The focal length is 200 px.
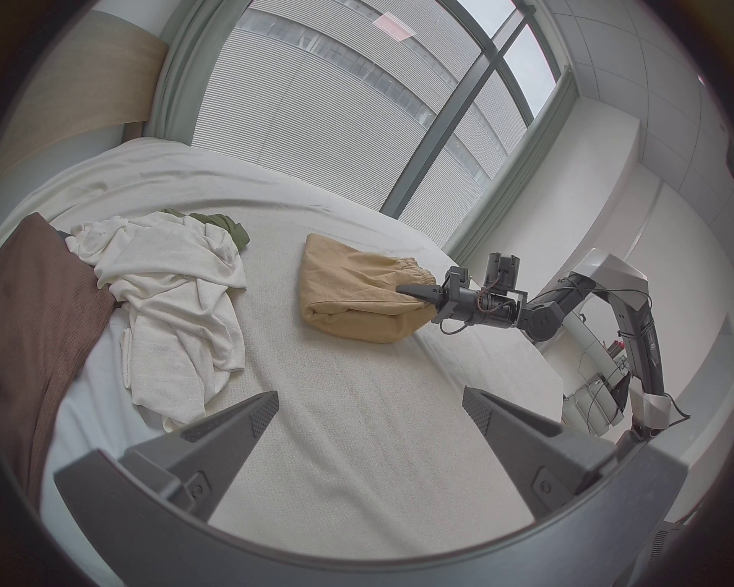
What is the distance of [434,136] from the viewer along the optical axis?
43.14 inches

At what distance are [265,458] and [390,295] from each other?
0.825ft

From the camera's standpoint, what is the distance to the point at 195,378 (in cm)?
12.4

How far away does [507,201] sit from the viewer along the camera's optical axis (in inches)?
60.49

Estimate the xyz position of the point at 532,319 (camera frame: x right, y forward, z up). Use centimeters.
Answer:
(27.4, 26.6, -4.2)

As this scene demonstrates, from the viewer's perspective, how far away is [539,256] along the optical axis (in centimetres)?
145.0

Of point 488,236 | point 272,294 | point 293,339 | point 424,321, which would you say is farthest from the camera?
point 488,236

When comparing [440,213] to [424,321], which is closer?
[424,321]

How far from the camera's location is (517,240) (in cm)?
159.4

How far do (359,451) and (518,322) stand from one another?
0.31 meters

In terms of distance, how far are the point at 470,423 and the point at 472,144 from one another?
173.7 cm

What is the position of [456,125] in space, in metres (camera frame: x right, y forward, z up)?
(0.614, 1.019, 1.145)

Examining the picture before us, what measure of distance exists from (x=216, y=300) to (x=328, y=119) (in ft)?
4.00

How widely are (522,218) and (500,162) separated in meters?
0.57

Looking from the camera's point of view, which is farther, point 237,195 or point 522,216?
point 522,216

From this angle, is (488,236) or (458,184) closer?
(458,184)

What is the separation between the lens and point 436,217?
154.9 centimetres

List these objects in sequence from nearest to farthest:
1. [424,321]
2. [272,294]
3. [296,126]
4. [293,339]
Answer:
[293,339] < [272,294] < [424,321] < [296,126]

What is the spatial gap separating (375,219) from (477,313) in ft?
2.65

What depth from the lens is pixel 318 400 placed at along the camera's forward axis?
194mm

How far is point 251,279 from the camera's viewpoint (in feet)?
0.87

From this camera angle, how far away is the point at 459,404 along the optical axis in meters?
0.29

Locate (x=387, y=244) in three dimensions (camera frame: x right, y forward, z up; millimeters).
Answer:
(80, 736, 188)
